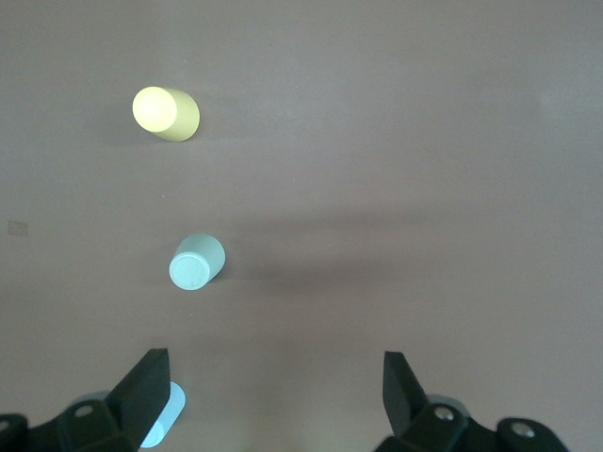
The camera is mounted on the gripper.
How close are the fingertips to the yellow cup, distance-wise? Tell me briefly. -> About 40.1cm.
